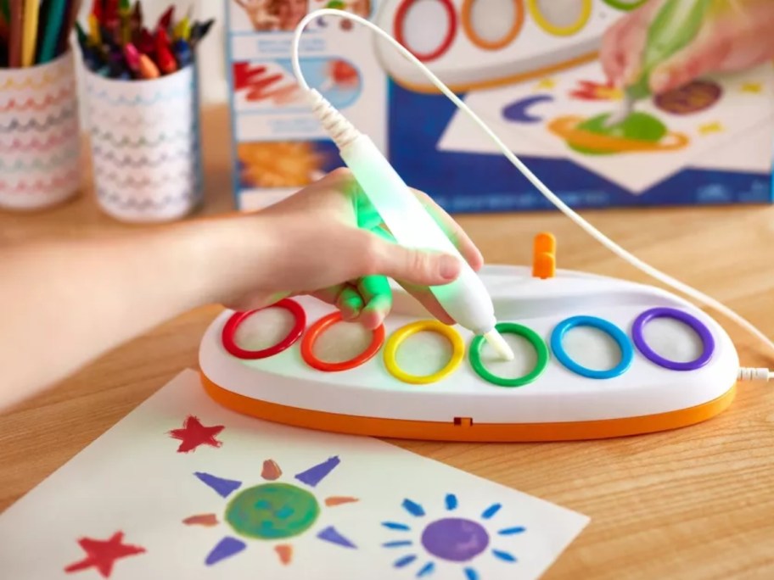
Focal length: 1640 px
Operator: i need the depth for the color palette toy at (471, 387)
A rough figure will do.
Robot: It's roughly 86 cm from the lens.
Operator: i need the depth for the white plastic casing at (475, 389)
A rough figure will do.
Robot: It's roughly 85 cm from the lens.
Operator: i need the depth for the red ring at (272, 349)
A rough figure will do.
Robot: It's roughly 88 cm from the lens.
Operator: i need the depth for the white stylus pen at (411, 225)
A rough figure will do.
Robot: It's roughly 84 cm from the lens.
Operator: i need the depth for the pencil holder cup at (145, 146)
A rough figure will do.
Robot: It's roughly 103 cm from the lens.
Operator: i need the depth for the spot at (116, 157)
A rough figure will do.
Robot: It's roughly 104 cm from the lens.
